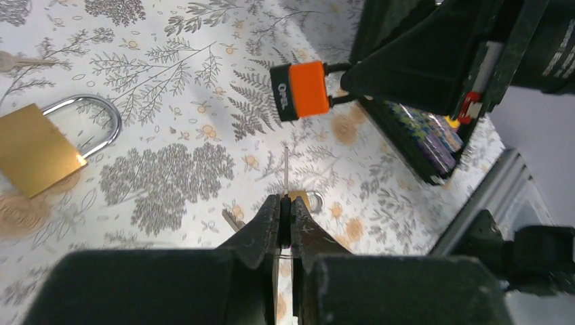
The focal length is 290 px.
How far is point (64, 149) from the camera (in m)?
0.249
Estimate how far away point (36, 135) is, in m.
0.243
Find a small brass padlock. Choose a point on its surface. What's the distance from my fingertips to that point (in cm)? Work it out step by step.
Where the fingertips would meet: pixel (284, 202), depth ≈ 14.9 cm
Small brass padlock: pixel (41, 158), depth ≈ 24.1 cm
Forward = object depth − fingertip depth = 24.1 − 14.9 = 9.2 cm
Right of the fingertips ≈ -20.5 cm
Down from the fingertips ≈ -2.4 cm
Distance = √(forward² + right² + down²) = √(9.2² + (-20.5)² + (-2.4)²) = 22.6 cm
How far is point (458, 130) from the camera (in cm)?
51.3
